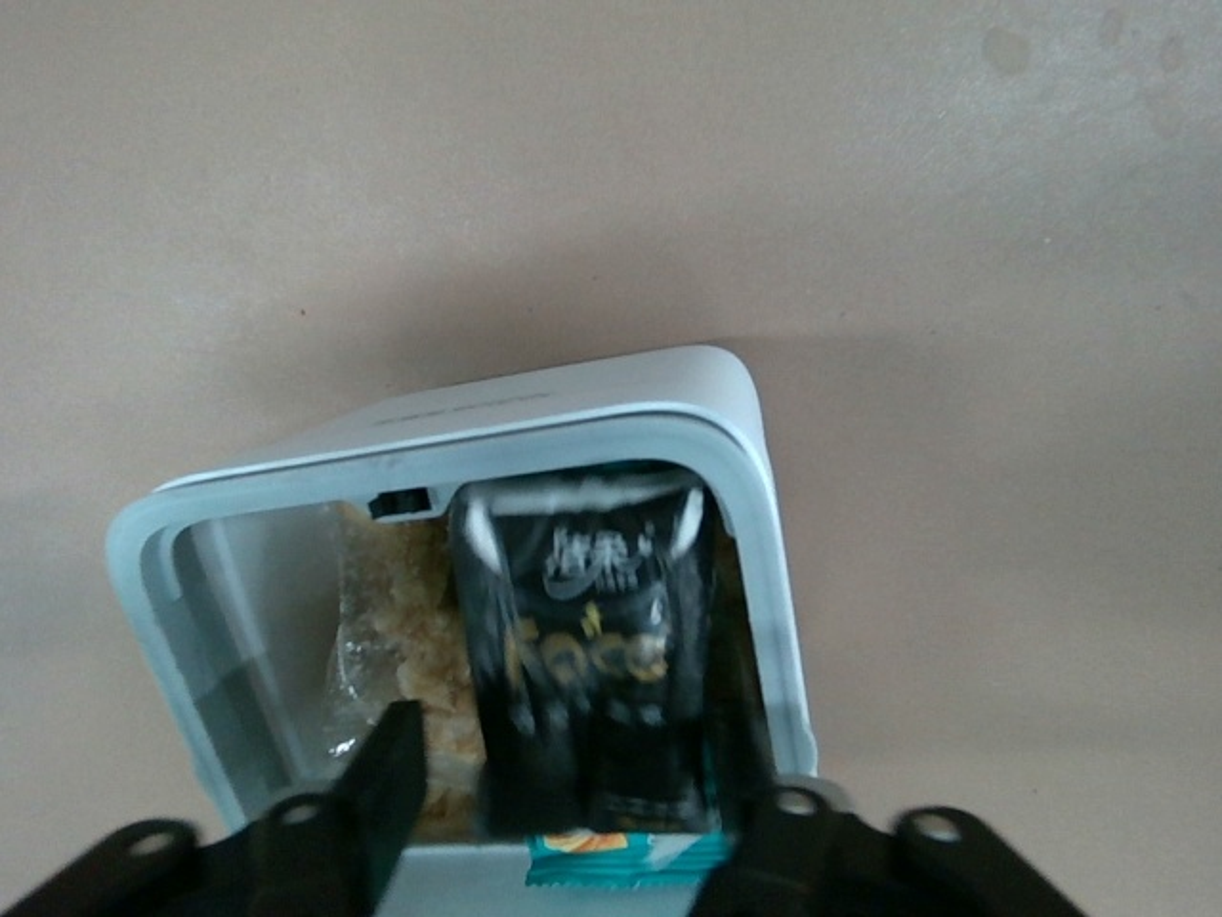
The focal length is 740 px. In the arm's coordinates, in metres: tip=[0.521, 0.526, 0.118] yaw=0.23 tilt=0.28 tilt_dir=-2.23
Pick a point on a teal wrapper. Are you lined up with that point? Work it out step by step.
Teal wrapper: at (583, 858)
Spot straight below the gripper: (566, 730)
Gap right in the picture ~ 0.002 m
Gap up in the picture ~ -0.040 m
Picture right, in the arm's axes = (cos(yaw), sin(yaw)) = (cos(0.23), sin(0.23)) = (0.974, 0.228)
Picture up, in the arm's axes = (-sin(yaw), cos(yaw)) = (-0.228, 0.974)
Move = gap right * picture right + gap up * picture up = 0.002 * (0.974, 0.228) + (-0.040) * (-0.228, 0.974) = (0.011, -0.039) m
New position = tip + move = (0.521, 0.526) + (0.011, -0.039) = (0.532, 0.487) m
Distance to move = sqrt(0.011**2 + (-0.039)**2) = 0.041 m
Lined up (within 0.02 m)? 0.041 >= 0.02, so no
